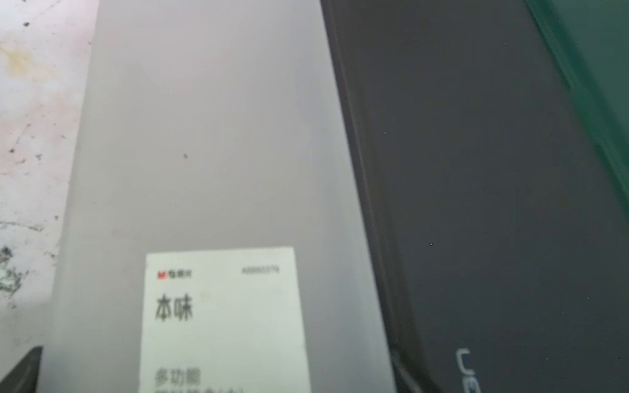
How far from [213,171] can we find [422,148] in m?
0.065

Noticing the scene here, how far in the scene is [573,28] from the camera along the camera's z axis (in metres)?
0.167

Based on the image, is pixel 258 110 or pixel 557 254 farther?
pixel 557 254

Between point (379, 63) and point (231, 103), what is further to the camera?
point (379, 63)

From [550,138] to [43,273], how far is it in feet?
0.513

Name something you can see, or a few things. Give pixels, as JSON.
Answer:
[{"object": "frosted clear case", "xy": [205, 105]}]

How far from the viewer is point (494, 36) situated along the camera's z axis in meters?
0.157

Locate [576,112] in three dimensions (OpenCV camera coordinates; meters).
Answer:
(0.083, -0.028, 0.160)

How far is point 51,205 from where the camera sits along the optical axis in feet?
0.383

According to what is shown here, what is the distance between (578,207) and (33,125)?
0.167 metres

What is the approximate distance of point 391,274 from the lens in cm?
11.8

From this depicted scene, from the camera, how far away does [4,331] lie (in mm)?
104

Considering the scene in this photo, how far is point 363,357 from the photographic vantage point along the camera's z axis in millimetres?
92

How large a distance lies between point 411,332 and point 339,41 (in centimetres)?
8.5

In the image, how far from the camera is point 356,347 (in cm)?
9.2

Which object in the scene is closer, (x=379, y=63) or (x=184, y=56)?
(x=184, y=56)

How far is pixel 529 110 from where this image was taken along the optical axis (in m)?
0.148

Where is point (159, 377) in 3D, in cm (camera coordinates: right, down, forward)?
(-3.0, 3.2, 8.1)
